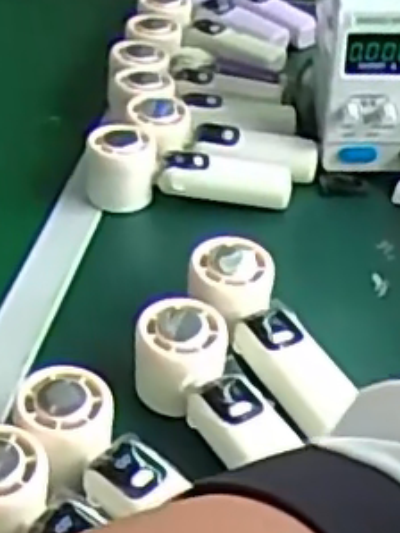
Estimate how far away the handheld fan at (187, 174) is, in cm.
82.5
